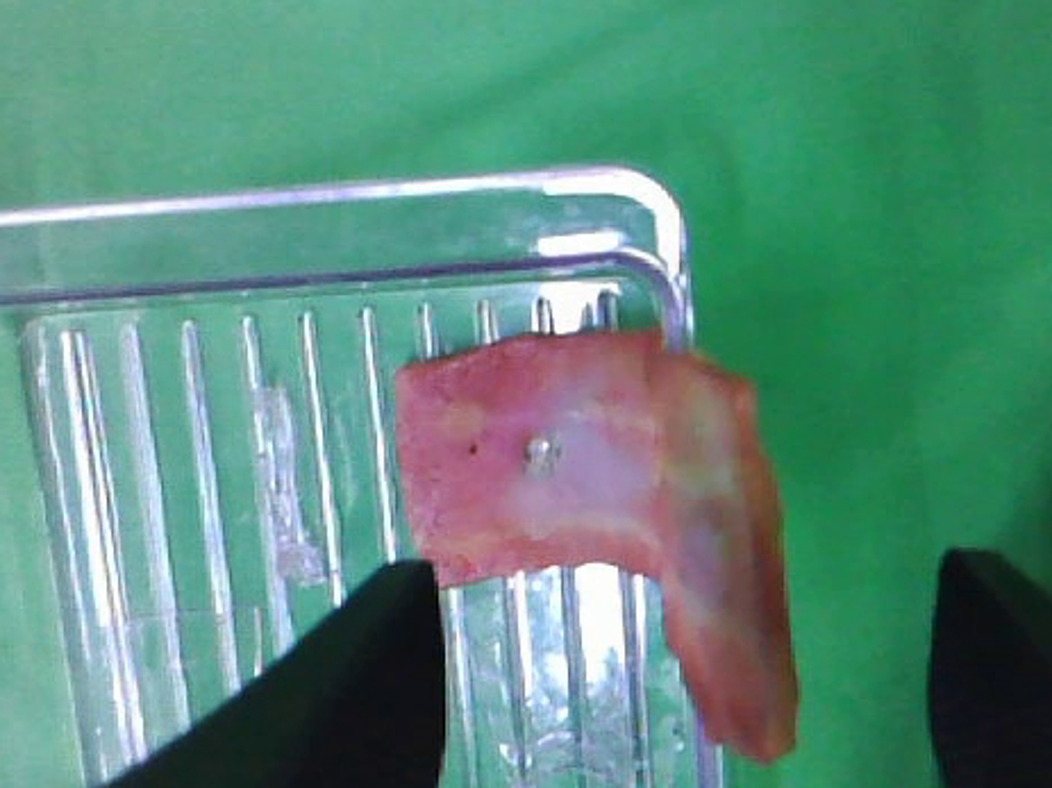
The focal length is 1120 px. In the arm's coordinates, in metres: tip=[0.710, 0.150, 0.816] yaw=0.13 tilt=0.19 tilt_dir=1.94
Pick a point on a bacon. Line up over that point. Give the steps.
Bacon: at (596, 493)
Going straight down, the gripper lands at: (682, 611)
Offset right in the picture ≈ -0.018 m
Offset up in the picture ≈ -0.011 m, after correcting for the viewing angle (in raw pixels, the point is above the landing spot)
Picture right, in the arm's axes = (cos(yaw), sin(yaw)) = (cos(0.13), sin(0.13)) = (0.992, 0.130)
Picture up, in the arm's axes = (-sin(yaw), cos(yaw)) = (-0.130, 0.992)
Move = offset right · picture right + offset up · picture up = -0.018 · (0.992, 0.130) + (-0.011) · (-0.130, 0.992) = (-0.016, -0.013) m
Target = tip + move = (0.710, 0.150) + (-0.016, -0.013) = (0.694, 0.137) m
Distance to move = √((-0.016)² + (-0.013)²) = 0.021 m
Already lined up (within 0.02 m)? 0.021 ≥ 0.02, so no
